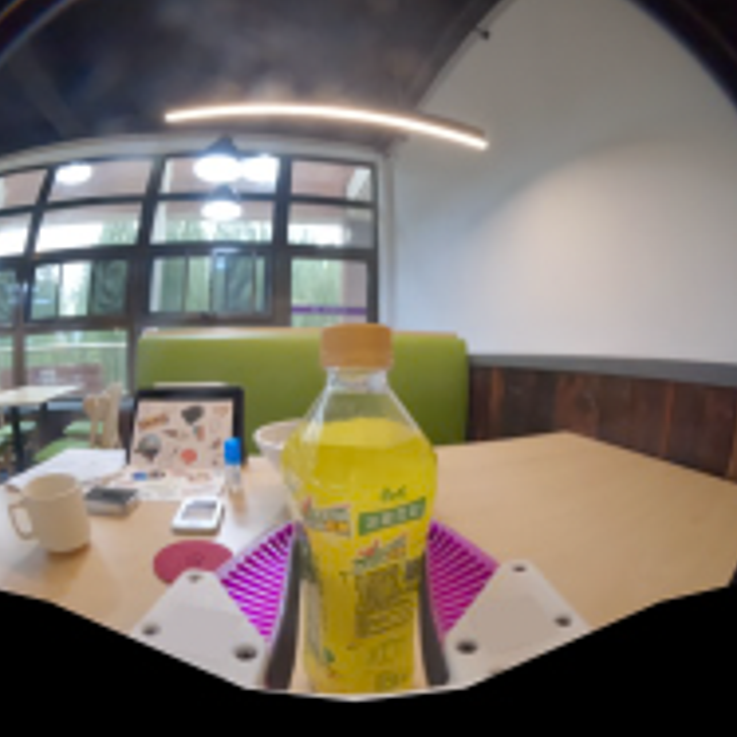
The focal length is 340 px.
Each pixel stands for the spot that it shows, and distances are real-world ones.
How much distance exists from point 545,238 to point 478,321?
638 mm

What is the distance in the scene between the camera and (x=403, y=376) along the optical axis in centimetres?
135.3

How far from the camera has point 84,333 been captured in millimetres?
2159

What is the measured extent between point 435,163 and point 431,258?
0.73 metres

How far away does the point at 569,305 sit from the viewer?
1.14 m

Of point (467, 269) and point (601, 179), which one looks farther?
point (467, 269)

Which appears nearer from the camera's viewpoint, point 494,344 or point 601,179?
point 601,179

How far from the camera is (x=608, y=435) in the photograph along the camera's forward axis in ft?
2.43

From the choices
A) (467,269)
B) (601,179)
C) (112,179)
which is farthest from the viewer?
(112,179)

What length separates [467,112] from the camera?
1632 mm

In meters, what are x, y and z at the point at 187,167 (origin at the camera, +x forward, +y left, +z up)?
(2.420, 1.630, 1.881)

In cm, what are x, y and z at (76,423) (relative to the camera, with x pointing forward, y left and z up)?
(190.5, 225.3, -38.8)

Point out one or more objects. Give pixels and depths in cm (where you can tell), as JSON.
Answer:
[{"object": "white mug", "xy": [53, 510]}, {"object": "green bench seat", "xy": [269, 372], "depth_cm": 121.7}, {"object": "wooden table", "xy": [585, 502], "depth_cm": 41.0}, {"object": "open laptop", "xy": [179, 431], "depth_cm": 58.5}]

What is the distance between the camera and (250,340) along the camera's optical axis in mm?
1199

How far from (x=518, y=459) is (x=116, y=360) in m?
2.95

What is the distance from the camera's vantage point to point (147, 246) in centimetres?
235.9

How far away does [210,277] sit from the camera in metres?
2.65

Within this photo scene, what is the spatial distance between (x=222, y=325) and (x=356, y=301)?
48.37 inches
